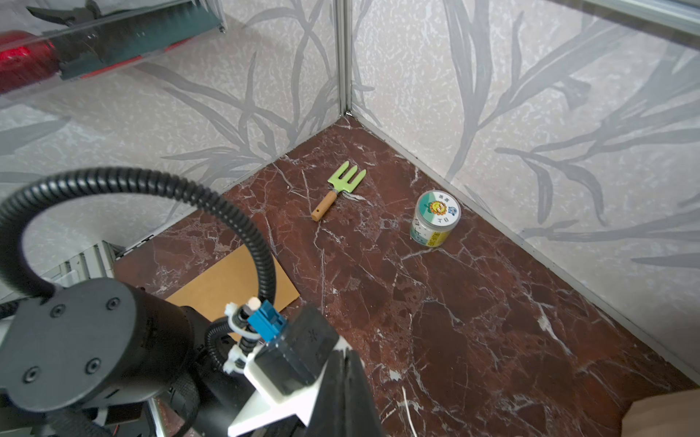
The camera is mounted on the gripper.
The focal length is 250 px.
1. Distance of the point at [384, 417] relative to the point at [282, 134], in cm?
~66.7cm.
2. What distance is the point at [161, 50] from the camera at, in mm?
~352mm.
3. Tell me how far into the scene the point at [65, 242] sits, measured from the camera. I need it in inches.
~20.8in.
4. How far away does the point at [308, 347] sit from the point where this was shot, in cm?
~11.9cm.
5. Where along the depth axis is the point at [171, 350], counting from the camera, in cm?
~15.0cm.
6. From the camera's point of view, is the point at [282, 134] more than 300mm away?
Yes.
